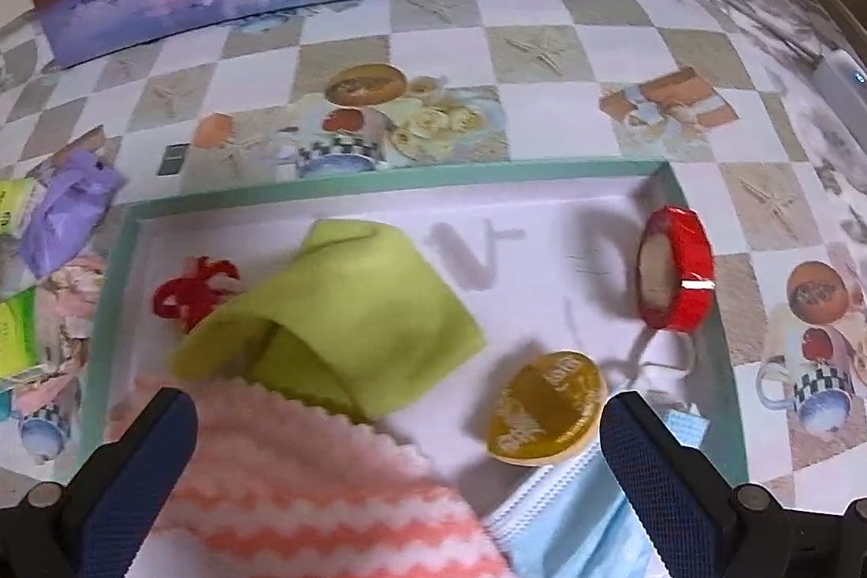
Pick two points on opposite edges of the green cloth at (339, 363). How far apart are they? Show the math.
Physical span ≈ 7.4 cm
Edge pixels: (269, 278), (382, 416)
Apparent span = √((382 - 269)² + (416 - 278)²) = 178 px
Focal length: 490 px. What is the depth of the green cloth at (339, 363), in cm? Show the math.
Depth = focal length · physical span / apparent span = 490 · 7.4 / 178 = 20.4 cm
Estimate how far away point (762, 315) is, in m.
0.20
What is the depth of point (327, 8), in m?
0.35
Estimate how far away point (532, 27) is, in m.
0.31
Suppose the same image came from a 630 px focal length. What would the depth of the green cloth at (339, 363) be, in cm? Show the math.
Depth = focal length · physical span / apparent span = 630 · 7.4 / 178 = 26.2 cm
